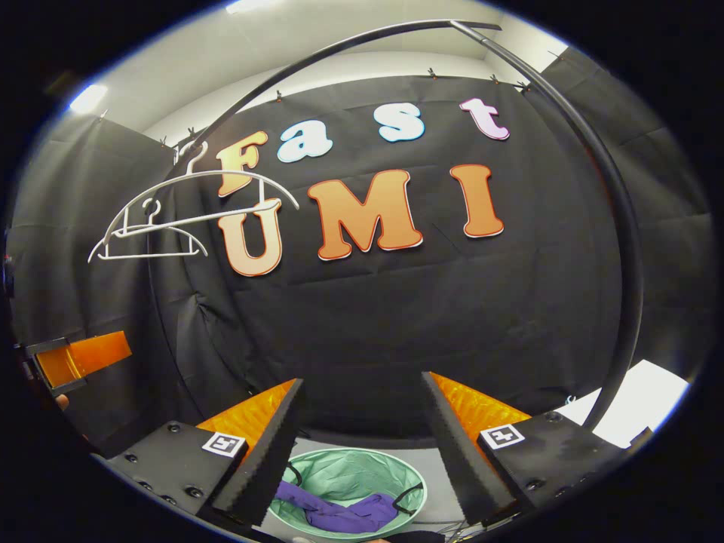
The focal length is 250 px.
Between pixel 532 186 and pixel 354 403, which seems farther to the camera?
pixel 354 403

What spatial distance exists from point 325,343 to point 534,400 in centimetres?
110.5

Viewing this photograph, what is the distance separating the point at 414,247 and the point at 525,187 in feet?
1.863

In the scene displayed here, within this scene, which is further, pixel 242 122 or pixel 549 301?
pixel 242 122

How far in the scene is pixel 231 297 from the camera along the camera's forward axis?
3.263 ft

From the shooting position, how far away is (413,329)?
86.0 centimetres

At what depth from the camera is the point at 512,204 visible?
30.32 inches

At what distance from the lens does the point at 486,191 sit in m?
0.778

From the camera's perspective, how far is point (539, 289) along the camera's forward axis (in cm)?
77.7

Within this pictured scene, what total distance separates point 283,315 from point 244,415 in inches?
35.39

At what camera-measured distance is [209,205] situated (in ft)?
3.095

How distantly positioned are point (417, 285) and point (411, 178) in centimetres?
44.7

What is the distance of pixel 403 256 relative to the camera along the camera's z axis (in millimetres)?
838

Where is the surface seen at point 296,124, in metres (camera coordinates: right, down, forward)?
(-0.292, -0.762, 0.870)

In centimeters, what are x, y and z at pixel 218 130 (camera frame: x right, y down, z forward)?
(-78.8, -89.9, 93.7)

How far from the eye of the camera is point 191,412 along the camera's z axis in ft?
2.030
